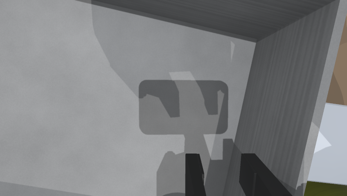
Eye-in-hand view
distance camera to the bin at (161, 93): 158 mm
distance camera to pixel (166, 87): 158 mm
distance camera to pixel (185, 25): 156 mm
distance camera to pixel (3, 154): 152 mm
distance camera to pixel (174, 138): 161 mm
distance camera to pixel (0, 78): 148 mm
